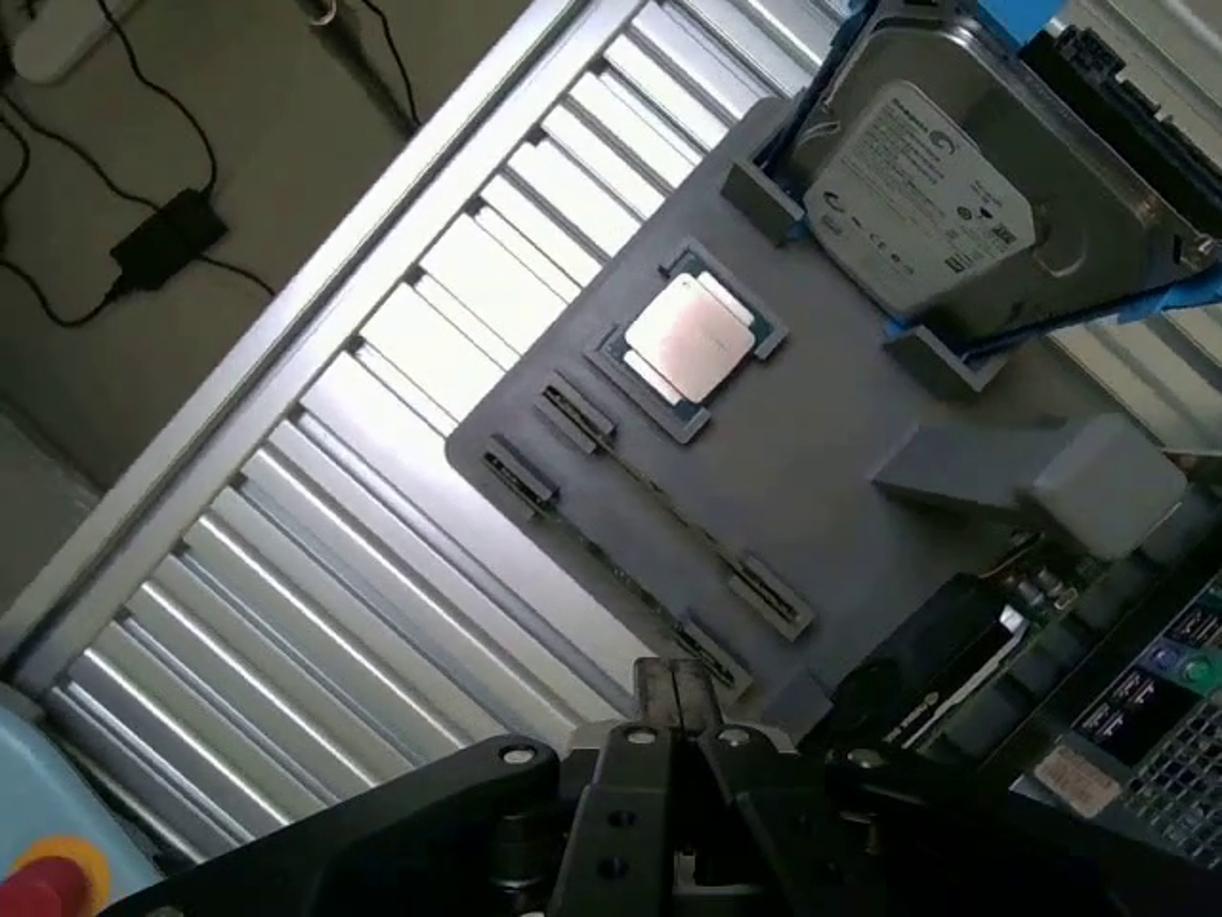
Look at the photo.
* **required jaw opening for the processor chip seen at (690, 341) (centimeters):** 4.2
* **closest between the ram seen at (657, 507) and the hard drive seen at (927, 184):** hard drive
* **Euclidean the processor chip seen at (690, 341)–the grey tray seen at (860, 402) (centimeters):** 7.8
